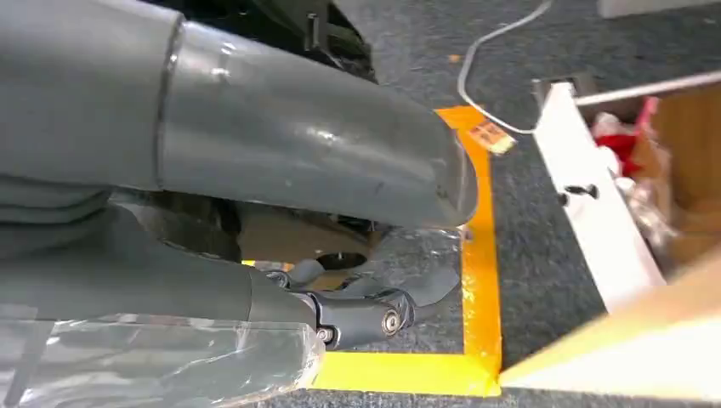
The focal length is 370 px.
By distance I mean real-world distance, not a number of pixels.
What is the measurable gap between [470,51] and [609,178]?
0.540 meters

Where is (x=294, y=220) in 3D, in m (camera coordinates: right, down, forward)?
(-0.044, 0.009, 0.246)

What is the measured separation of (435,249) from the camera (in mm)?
724

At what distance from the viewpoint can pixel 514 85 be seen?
877 millimetres

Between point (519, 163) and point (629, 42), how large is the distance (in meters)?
0.455

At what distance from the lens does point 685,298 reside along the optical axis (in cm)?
10.7

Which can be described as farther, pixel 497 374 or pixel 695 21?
pixel 695 21

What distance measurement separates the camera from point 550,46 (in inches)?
36.09

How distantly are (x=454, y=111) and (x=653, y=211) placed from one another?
0.453 m

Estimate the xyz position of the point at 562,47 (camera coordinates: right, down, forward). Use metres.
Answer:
(0.503, -0.399, 0.911)

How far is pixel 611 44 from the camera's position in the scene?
893 mm

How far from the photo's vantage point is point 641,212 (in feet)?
1.800

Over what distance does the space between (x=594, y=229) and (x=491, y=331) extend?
0.246m

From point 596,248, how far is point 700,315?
60.6cm

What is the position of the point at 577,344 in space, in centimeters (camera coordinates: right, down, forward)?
(12.1, 7.7, 20.3)

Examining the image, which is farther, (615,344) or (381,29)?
(381,29)

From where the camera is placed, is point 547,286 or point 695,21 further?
point 695,21

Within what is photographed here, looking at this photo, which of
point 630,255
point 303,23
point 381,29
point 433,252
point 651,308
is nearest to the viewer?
point 651,308

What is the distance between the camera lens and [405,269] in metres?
0.717

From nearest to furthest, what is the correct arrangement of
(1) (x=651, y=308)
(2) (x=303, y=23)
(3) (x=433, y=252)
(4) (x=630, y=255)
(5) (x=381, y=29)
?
1. (1) (x=651, y=308)
2. (2) (x=303, y=23)
3. (4) (x=630, y=255)
4. (3) (x=433, y=252)
5. (5) (x=381, y=29)

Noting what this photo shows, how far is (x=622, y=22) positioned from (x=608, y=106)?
16.94 inches

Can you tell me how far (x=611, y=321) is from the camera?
159 millimetres

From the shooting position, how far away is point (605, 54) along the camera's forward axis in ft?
2.891
